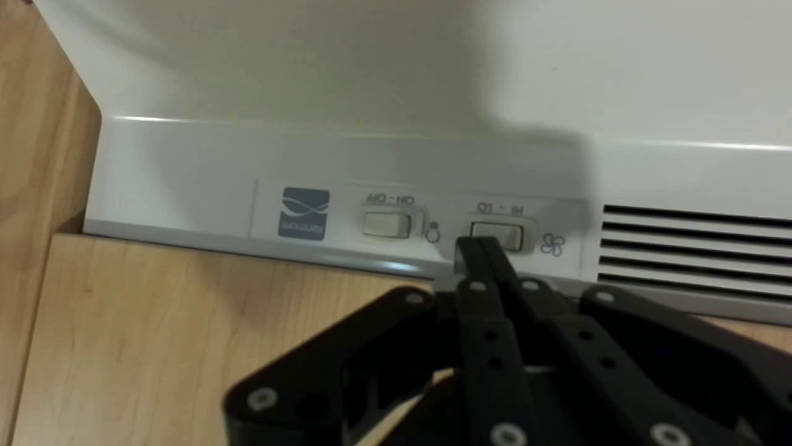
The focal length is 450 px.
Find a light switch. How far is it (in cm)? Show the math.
Pixel: (387, 224)
Edge pixels: (363, 223), (410, 226)
Apparent size = √((410 - 363)² + (226 - 223)²) = 47 px
Physical size ≈ 2.0 cm
Distance = focal length × physical size / apparent size = 450 × 2.0 / 47 = 19.1 cm
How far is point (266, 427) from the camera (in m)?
0.080
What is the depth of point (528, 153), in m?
0.184
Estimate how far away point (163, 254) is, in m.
0.209
